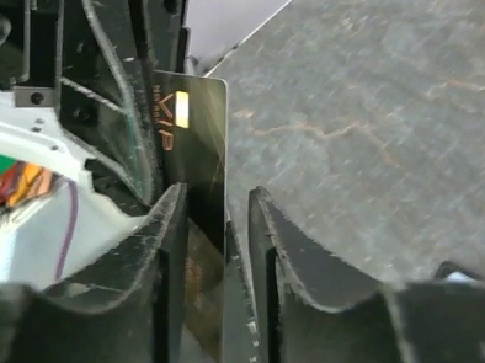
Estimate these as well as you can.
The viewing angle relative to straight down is 50°.
